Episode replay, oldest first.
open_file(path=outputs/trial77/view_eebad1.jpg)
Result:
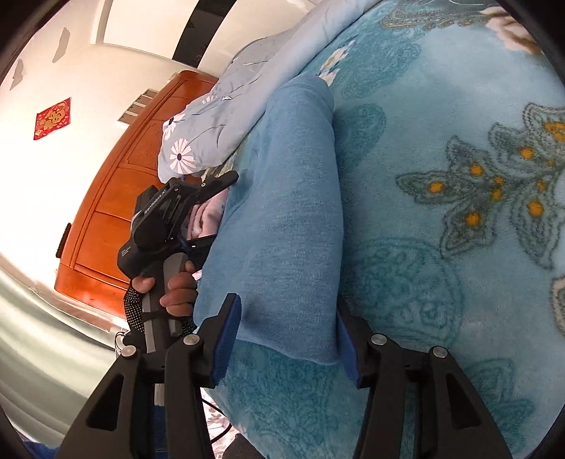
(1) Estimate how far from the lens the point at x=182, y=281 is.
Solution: 8.2 in
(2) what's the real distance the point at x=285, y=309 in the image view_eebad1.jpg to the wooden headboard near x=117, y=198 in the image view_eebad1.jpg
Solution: 42.3 in
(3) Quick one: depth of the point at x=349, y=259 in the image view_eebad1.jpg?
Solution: 5.1 in
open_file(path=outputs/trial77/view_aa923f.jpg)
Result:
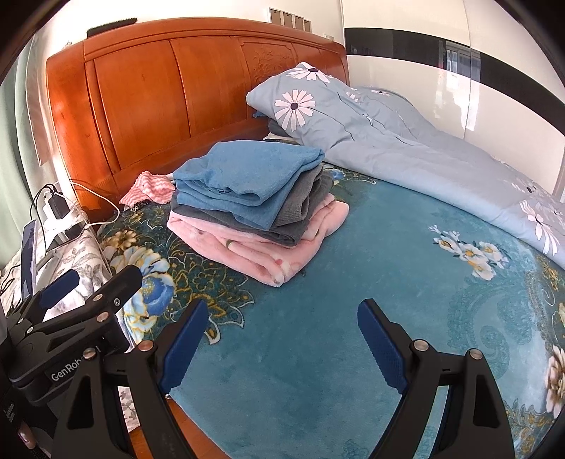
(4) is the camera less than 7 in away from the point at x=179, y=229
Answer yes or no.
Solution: No
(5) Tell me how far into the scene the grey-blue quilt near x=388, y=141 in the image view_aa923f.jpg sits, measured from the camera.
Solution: 26.3 in
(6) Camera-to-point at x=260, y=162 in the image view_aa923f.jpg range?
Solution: 12.2 in
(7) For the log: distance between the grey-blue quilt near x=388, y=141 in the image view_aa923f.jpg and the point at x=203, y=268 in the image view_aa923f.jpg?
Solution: 29.3 in
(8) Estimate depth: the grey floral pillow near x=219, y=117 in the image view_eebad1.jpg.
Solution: 29.3 in
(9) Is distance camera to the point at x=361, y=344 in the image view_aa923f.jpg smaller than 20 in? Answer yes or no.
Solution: Yes
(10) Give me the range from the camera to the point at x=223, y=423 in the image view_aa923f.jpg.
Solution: 6.8 in
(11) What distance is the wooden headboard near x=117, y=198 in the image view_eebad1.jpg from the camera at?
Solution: 31.4 in
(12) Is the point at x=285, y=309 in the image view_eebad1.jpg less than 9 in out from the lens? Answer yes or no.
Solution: Yes
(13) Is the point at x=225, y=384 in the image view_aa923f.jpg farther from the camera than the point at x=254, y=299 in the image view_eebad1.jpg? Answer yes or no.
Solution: Yes
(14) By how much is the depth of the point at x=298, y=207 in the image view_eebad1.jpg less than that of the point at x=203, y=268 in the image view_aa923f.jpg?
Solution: 9.1 in
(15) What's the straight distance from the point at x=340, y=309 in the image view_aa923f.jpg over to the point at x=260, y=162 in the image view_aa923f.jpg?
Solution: 9.6 in
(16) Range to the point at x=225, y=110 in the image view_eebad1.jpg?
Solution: 29.5 in
